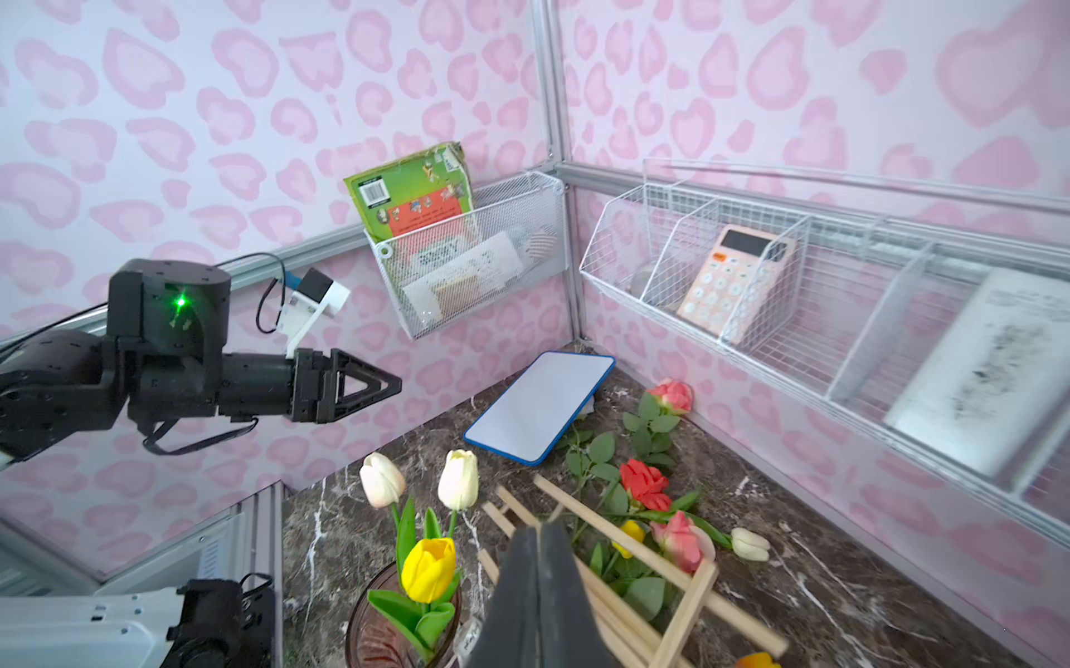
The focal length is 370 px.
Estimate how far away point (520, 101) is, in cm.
70.3
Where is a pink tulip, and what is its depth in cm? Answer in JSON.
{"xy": [685, 544], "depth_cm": 48.6}
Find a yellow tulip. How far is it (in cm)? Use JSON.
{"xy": [429, 569], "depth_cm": 24.0}
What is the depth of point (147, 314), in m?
0.286
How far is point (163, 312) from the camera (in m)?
0.287
